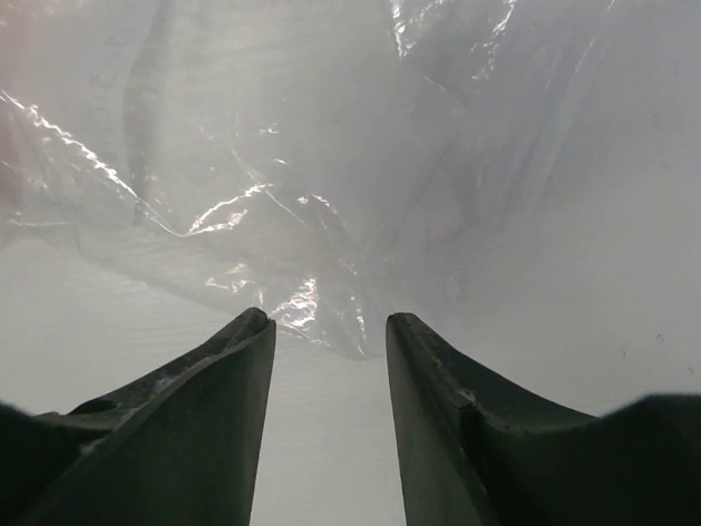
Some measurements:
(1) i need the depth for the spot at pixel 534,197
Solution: 22.3cm
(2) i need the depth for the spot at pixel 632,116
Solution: 21.1cm
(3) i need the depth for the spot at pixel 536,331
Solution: 25.1cm
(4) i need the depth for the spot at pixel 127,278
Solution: 22.9cm
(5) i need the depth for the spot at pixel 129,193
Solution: 21.4cm
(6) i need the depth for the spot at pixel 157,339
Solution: 24.3cm
